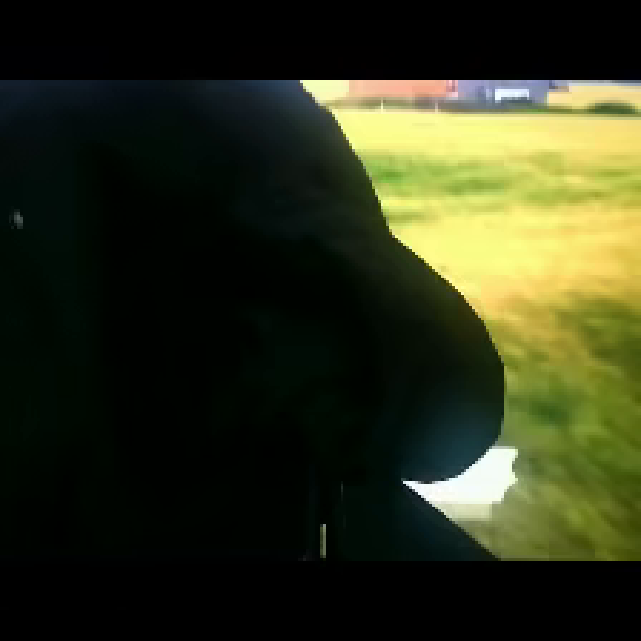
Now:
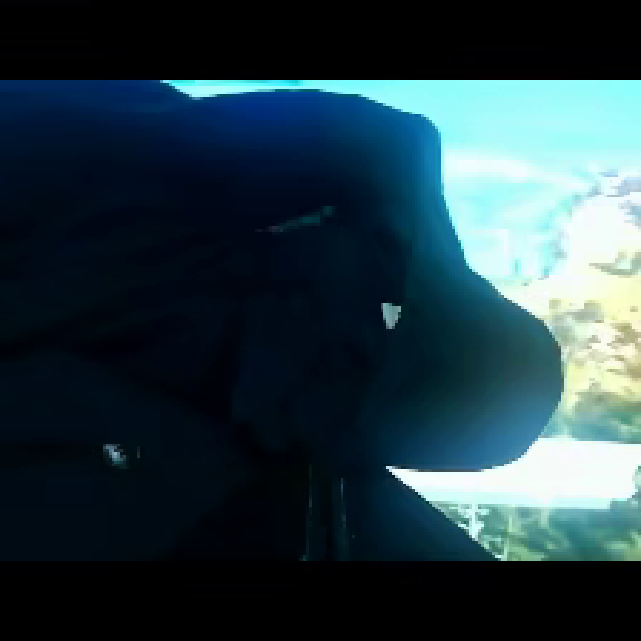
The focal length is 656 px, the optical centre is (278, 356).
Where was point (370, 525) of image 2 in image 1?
on the gripper
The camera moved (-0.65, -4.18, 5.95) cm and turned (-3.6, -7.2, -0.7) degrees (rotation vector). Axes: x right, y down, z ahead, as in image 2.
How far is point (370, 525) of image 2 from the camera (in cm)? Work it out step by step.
Match in image 1: it moves with the camera, so can't triangulate
Depth by eye ≈ 11.6 cm
